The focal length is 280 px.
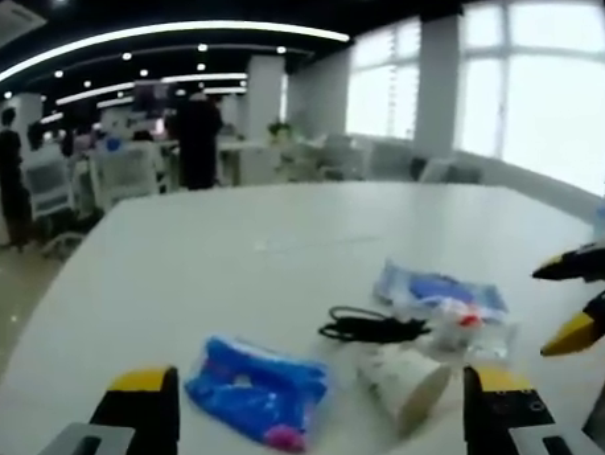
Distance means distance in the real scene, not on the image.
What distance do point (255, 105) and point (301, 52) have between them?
1.429m

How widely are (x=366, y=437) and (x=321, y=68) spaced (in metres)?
6.007

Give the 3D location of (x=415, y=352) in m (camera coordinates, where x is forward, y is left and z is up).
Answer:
(0.224, -0.103, -0.113)

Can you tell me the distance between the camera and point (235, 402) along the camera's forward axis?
21.4 centimetres

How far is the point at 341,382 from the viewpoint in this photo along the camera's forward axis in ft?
0.841

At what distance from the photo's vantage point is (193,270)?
1.541 ft

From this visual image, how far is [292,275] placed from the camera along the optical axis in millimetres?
464

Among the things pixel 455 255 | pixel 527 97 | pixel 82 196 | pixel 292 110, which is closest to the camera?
pixel 455 255

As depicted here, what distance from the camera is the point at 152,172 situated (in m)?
2.137

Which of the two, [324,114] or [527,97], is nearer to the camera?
[527,97]

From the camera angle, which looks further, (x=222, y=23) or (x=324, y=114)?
(x=324, y=114)

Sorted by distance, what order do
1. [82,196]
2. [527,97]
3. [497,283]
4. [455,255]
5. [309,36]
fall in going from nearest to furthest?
[497,283] → [455,255] → [527,97] → [82,196] → [309,36]

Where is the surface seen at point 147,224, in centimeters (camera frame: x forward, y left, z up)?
(68.8, 42.6, 1.6)

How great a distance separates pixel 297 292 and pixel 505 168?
253.9cm

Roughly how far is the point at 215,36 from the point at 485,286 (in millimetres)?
5396

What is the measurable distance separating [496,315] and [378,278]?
0.210 meters

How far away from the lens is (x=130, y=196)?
2.140 meters

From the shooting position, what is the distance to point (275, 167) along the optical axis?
327.1 cm

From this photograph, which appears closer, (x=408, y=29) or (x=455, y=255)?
(x=455, y=255)

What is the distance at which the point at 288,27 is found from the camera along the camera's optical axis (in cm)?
338.8

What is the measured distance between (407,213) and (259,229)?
47.1 cm

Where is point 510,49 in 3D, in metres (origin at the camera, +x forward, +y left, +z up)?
(1.651, -1.859, 1.712)

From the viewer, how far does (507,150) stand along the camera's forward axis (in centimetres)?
198.3
